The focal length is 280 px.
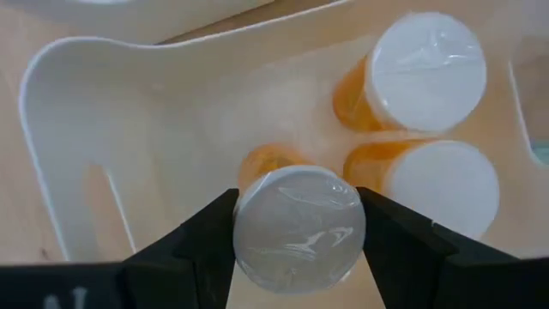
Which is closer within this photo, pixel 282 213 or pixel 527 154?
pixel 282 213

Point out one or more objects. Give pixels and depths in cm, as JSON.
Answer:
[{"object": "orange medicine bottle", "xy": [298, 225], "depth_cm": 8.8}]

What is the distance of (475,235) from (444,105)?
5.2 cm

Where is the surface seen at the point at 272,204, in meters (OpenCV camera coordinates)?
(0.000, 0.016, 0.087)

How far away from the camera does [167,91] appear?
0.548 ft

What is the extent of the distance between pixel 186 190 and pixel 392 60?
0.436 ft

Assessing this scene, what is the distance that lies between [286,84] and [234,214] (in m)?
0.104

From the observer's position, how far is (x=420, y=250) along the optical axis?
0.067 m

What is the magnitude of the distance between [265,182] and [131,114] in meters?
0.117

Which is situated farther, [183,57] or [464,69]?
[183,57]

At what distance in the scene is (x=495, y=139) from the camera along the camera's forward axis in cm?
18.0

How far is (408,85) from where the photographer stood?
10.3cm

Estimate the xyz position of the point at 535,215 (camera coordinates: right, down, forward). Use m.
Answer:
(0.160, 0.037, 0.168)

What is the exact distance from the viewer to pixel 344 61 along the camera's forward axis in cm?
17.1

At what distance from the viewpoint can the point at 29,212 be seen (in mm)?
169

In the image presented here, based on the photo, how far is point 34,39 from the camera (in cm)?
16.2

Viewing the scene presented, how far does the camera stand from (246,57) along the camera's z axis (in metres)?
0.168

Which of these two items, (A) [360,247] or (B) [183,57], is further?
(B) [183,57]
